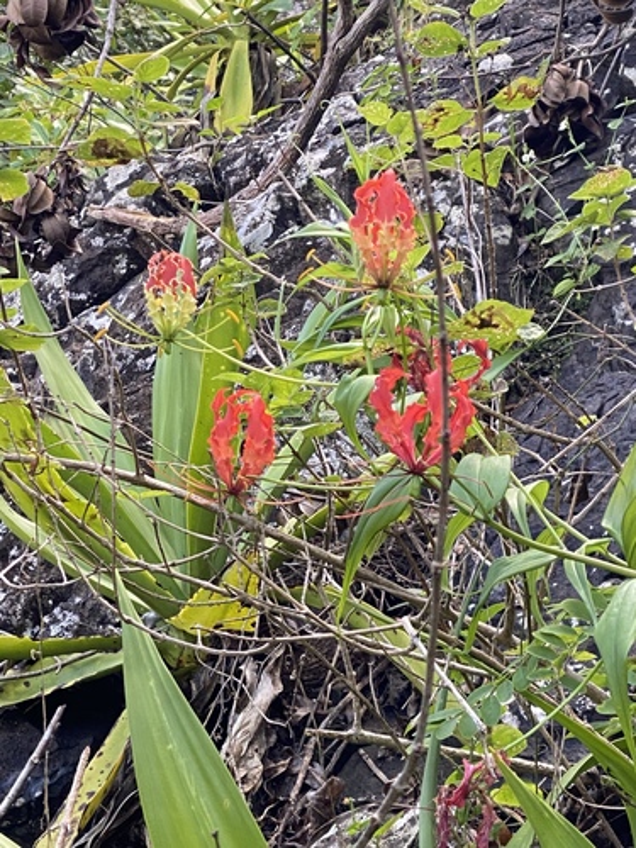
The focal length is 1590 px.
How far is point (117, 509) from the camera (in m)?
1.405
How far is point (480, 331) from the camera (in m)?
0.961
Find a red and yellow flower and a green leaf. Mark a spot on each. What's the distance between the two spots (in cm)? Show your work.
Red and yellow flower: pixel (424, 406), depth ≈ 85.1 cm
Green leaf: pixel (377, 521), depth ≈ 87.3 cm
Offset in the image plane ≈ 6.8 cm
Depth offset = 87.3 - 85.1 = 2.2 cm
Distance = √(offset in the image plane² + depth offset²) = √(6.8² + 2.2²) = 7.1 cm
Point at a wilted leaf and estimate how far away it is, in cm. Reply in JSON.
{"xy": [490, 324], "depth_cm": 96.4}
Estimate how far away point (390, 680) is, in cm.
140.8
